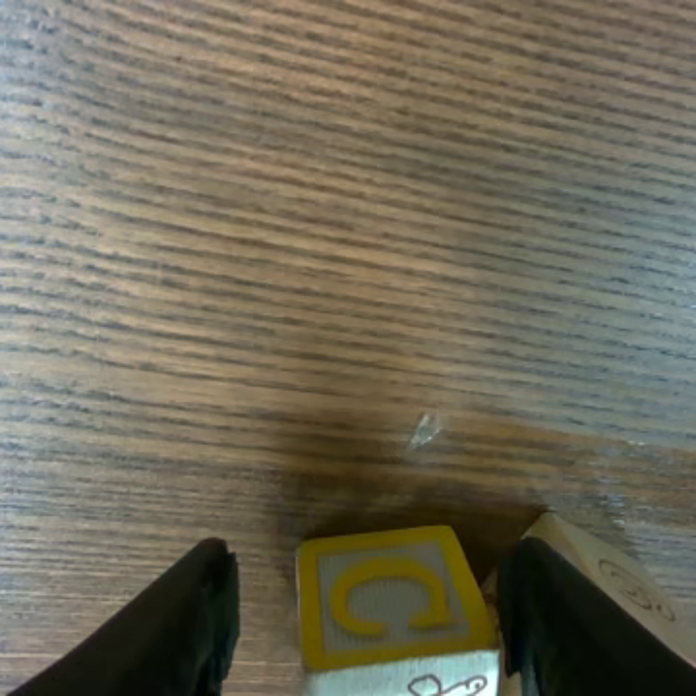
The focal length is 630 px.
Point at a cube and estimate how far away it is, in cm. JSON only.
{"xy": [397, 621], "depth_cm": 9.6}
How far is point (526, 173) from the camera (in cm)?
9.8
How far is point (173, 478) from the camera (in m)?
0.108
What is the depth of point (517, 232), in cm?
10.1
